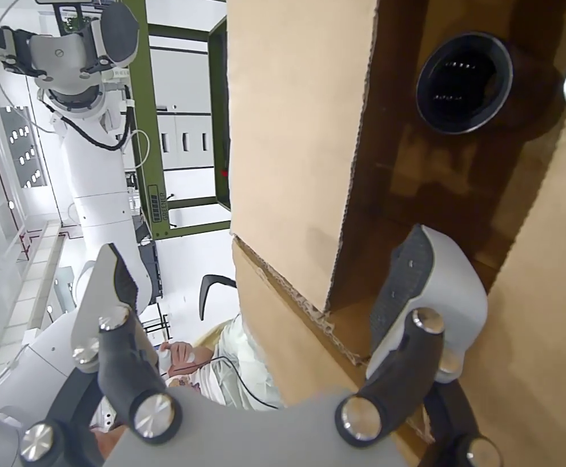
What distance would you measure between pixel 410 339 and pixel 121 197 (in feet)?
1.479

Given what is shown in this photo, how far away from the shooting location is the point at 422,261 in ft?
0.285

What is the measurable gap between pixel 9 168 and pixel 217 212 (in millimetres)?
5755

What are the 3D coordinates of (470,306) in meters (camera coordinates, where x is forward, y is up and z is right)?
(0.077, -0.021, 0.053)

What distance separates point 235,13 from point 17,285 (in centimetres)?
808.3

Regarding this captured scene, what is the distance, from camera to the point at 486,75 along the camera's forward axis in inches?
5.22

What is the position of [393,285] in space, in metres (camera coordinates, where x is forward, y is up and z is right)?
(0.093, -0.018, 0.037)

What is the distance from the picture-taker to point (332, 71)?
106mm

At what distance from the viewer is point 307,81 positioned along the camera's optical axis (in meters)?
0.119

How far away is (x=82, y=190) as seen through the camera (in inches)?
15.16

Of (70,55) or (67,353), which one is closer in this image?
(70,55)

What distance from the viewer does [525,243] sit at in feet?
0.227

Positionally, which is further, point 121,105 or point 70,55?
point 121,105

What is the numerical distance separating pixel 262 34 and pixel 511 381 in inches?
6.96

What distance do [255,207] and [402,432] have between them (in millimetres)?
149

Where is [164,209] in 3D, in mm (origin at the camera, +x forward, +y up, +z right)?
(755, 68, -341)

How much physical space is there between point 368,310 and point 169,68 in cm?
175.0

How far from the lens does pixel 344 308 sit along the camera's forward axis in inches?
6.42

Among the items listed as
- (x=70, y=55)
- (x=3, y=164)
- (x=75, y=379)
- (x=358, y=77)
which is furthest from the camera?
(x=3, y=164)

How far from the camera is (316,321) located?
158 millimetres

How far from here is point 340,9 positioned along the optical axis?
95 mm

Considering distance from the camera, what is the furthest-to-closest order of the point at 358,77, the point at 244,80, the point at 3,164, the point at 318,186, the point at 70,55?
the point at 3,164, the point at 70,55, the point at 244,80, the point at 318,186, the point at 358,77
